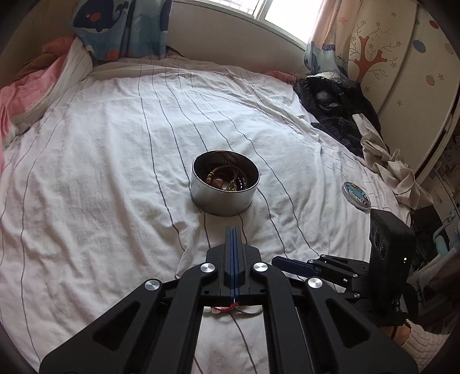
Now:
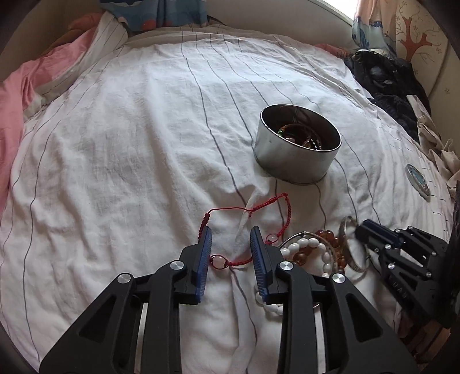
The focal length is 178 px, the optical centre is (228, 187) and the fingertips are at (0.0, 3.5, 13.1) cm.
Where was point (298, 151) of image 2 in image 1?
[219, 194]
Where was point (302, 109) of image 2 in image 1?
[231, 153]
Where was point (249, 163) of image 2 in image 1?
[182, 204]
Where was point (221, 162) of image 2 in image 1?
[162, 204]
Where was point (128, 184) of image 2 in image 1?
[98, 221]
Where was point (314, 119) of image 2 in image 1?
[241, 160]
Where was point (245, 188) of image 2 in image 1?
[178, 223]
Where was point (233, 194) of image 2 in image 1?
[171, 228]
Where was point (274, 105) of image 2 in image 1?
[206, 152]
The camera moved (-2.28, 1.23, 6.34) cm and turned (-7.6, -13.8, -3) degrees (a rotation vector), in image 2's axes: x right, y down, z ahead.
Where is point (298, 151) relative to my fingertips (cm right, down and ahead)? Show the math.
In image 1: (219, 194)
Lens distortion: too large to triangulate
Estimated depth: about 15.4 cm
Right of the camera: about 6.5 cm
Down from the camera: about -3.4 cm
From the fingertips = (right, down, depth) - fingertips = (6.5, -3.4, 15.4) - (0.0, 3.5, 13.1) = (6.5, -6.9, 2.3) cm
Is that point where the fingertips would close? no
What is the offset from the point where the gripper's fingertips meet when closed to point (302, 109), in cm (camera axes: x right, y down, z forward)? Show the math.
In image 1: (231, 153)
Lens distortion: too large to triangulate
Estimated depth: about 20.6 cm
Right of the camera: about 9.8 cm
Down from the camera: about -10.5 cm
From the fingertips = (right, down, depth) - fingertips = (9.8, -10.5, 20.6) - (0.0, 3.5, 13.1) = (9.8, -14.0, 7.5) cm
Is that point where the fingertips would close? no
